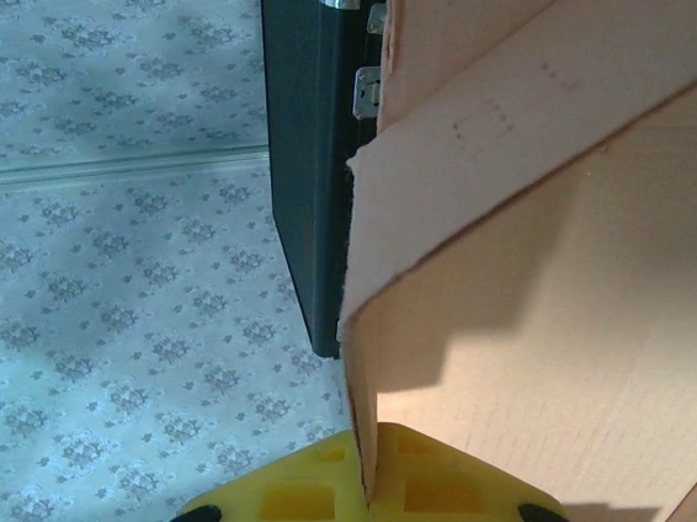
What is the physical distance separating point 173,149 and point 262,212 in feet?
0.556

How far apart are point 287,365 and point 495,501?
0.698 metres

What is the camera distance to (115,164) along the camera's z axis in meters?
0.756

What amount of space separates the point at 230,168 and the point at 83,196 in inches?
8.92

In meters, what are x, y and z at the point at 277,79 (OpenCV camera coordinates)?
(-0.052, -0.134, 0.358)

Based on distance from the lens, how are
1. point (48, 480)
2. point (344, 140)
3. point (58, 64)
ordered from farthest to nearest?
point (48, 480), point (58, 64), point (344, 140)

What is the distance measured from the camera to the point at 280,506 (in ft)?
0.235

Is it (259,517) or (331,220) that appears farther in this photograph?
(331,220)

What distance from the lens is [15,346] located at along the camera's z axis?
26.45 inches

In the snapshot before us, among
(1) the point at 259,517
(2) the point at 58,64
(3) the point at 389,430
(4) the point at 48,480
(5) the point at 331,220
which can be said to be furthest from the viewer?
(4) the point at 48,480

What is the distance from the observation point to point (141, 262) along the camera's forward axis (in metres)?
0.738

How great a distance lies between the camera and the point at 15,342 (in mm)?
673

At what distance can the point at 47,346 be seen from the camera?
68.0 centimetres

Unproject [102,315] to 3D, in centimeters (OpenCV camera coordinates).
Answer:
(-35.7, 8.0, 70.6)

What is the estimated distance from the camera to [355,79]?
231 mm

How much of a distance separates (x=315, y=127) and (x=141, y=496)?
2.008 ft

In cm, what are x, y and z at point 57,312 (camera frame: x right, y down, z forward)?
(-41.7, 7.3, 69.5)

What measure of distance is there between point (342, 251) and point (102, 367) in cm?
53.3

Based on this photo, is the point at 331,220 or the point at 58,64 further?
the point at 58,64

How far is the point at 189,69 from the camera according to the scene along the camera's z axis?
60.6cm

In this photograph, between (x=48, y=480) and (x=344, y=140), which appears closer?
(x=344, y=140)

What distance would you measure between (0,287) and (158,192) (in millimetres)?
254

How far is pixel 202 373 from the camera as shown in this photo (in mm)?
712
